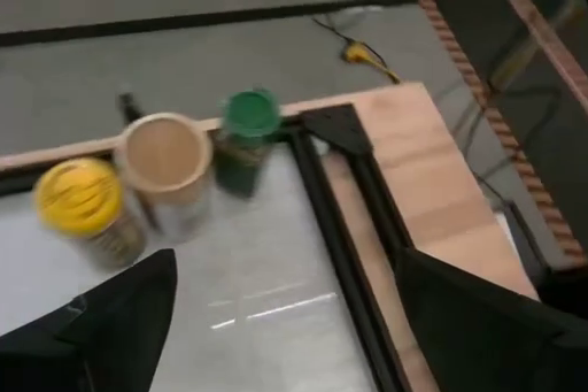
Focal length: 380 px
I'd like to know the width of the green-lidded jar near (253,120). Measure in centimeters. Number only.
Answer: 3.9
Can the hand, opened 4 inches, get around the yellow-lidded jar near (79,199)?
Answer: Yes.
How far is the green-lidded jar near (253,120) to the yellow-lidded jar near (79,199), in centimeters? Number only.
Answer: 12.8
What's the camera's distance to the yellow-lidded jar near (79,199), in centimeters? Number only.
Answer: 23.5
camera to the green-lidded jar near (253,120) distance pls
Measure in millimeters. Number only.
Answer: 268
